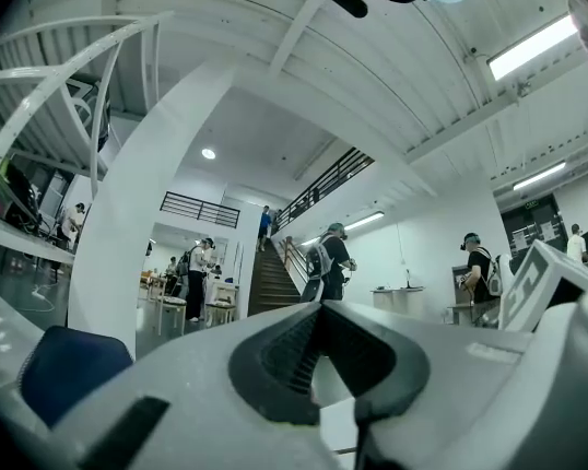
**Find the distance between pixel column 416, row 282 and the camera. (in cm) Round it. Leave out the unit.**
252

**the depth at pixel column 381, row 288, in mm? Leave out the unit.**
3024

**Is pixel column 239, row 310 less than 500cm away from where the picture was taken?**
yep

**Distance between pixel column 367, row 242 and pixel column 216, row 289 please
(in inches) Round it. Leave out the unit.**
129

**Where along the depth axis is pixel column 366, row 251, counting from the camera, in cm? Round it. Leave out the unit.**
368

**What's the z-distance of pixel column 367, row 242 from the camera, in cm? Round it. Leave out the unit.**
370

